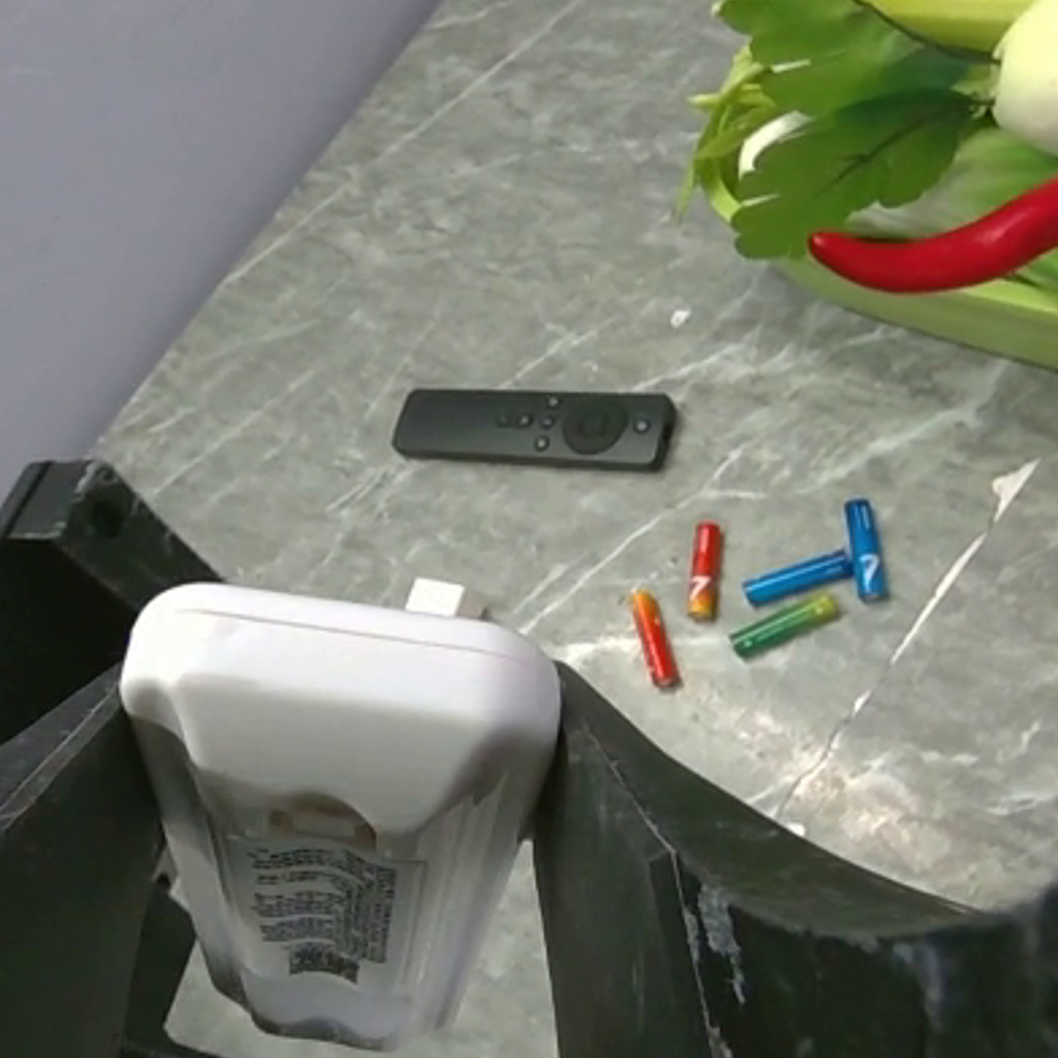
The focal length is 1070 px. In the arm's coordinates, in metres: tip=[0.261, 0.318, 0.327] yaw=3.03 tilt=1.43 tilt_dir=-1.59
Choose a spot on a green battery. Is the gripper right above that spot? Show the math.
Green battery: at (810, 612)
Where the gripper would land: (816, 981)
Error right in the image ≈ 0.026 m
Error up in the image ≈ 0.138 m
Image right, in the arm's axes = (cos(yaw), sin(yaw)) = (cos(3.03), sin(3.03)) = (-0.994, 0.111)
Image up, in the arm's axes = (-sin(yaw), cos(yaw)) = (-0.111, -0.994)
Move = error right × image right + error up × image up = 0.026 × (-0.994, 0.111) + 0.138 × (-0.111, -0.994) = (-0.041, -0.134) m
Goal = tip + move = (0.261, 0.318) + (-0.041, -0.134) = (0.220, 0.184) m
Distance to move = √((-0.041)² + (-0.134)²) = 0.140 m
Lined up (within 0.02 m)? 0.140 ≥ 0.02, so no
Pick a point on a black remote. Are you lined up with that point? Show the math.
Black remote: at (539, 428)
Where the gripper would land: (816, 981)
Error right in the image ≈ -0.080 m
Error up in the image ≈ 0.264 m
Image right, in the arm's axes = (cos(yaw), sin(yaw)) = (cos(3.03), sin(3.03)) = (-0.994, 0.111)
Image up, in the arm's axes = (-sin(yaw), cos(yaw)) = (-0.111, -0.994)
Move = error right × image right + error up × image up = -0.080 × (-0.994, 0.111) + 0.264 × (-0.111, -0.994) = (0.050, -0.271) m
Goal = tip + move = (0.261, 0.318) + (0.050, -0.271) = (0.311, 0.047) m
Distance to move = √(0.050² + (-0.271)²) = 0.276 m
Lined up (within 0.02 m)? 0.276 ≥ 0.02, so no
